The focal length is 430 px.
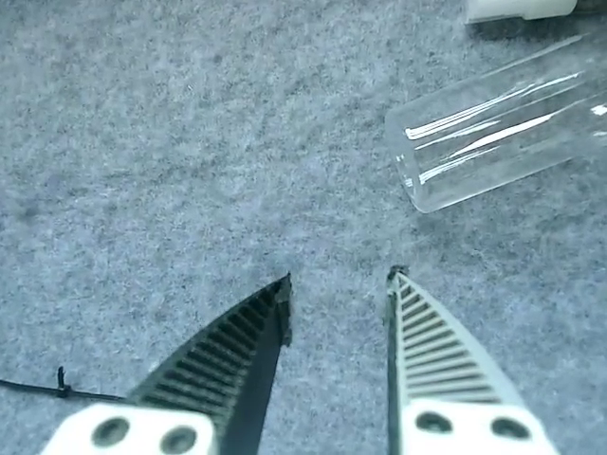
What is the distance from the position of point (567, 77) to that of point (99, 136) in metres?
0.22

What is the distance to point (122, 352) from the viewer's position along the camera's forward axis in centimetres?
19.7

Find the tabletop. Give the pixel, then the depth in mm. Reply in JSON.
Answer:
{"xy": [143, 143], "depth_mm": 209}

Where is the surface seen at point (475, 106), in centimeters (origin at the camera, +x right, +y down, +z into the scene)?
(7.5, -5.3, 18.6)

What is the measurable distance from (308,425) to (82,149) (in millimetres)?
169

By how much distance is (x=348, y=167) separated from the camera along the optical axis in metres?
0.19

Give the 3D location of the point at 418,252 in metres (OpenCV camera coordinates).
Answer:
(0.049, 0.010, 0.182)

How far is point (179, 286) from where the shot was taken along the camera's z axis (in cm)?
19.7

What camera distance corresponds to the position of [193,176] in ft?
0.67

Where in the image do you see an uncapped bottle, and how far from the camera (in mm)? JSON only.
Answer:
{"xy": [504, 143], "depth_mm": 182}

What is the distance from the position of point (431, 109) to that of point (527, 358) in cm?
11.0

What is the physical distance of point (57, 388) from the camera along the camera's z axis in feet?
0.66

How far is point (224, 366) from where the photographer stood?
97 millimetres

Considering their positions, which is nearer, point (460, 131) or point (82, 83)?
point (460, 131)

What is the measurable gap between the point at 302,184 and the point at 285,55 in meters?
0.06

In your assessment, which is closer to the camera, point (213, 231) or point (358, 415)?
point (358, 415)

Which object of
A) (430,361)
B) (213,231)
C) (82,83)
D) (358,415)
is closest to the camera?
(430,361)

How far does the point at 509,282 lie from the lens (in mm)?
174

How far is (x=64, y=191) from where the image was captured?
0.698 feet
